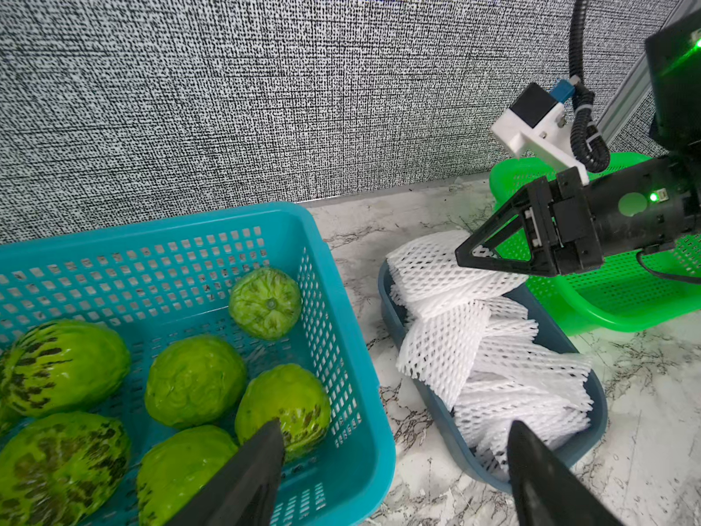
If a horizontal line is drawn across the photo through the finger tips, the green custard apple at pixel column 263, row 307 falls above it.
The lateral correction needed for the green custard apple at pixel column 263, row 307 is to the left.
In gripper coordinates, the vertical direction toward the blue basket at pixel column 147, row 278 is down.
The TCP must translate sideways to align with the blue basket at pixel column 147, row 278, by 0.229 m left.
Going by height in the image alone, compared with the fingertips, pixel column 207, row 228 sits higher.
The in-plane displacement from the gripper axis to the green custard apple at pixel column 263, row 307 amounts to 0.119 m left and 0.070 m down.
